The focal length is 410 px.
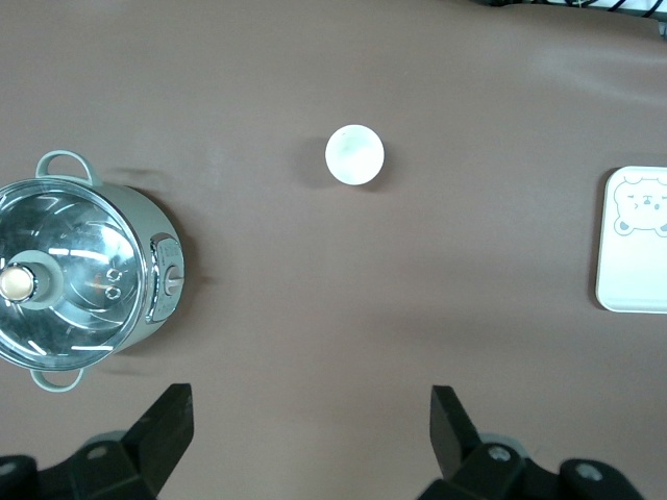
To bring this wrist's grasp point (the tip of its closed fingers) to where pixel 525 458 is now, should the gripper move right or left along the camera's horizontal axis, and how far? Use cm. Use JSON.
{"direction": "right", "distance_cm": 6.0}

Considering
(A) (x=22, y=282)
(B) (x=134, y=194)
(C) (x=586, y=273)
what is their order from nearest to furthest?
(A) (x=22, y=282)
(B) (x=134, y=194)
(C) (x=586, y=273)

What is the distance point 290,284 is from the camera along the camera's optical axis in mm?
629

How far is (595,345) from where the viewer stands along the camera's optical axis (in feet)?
2.067

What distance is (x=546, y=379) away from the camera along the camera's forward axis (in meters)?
0.635

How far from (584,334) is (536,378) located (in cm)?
10.1

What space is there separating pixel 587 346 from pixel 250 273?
54.0 centimetres

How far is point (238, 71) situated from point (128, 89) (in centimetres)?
16.9

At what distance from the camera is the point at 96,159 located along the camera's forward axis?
617 mm

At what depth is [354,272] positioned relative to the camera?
0.626m

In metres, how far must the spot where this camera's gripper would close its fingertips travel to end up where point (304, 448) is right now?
0.546

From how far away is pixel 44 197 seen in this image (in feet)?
1.648

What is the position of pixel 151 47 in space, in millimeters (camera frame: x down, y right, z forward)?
(-312, -278, 602)

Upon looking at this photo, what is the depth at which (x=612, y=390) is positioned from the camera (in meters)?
0.635

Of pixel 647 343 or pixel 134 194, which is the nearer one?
pixel 134 194

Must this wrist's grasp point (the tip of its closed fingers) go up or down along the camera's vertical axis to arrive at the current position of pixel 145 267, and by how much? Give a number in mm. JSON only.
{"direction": "up", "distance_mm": 47}

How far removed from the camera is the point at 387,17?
59.6cm

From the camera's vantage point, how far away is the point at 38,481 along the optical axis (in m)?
0.101

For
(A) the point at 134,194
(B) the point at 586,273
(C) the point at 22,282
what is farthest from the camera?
(B) the point at 586,273

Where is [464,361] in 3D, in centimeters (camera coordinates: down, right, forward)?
(16.9, 20.1, 63.4)

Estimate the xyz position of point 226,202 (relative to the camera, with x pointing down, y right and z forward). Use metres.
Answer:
(-0.080, -0.169, 0.620)

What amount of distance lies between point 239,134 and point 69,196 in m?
0.243

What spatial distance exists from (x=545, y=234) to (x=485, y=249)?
0.095m

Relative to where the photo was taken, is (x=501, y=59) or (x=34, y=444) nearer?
(x=501, y=59)

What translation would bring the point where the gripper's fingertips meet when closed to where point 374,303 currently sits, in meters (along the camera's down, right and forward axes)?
(0.014, 0.069, 0.465)

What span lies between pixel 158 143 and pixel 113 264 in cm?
19.4
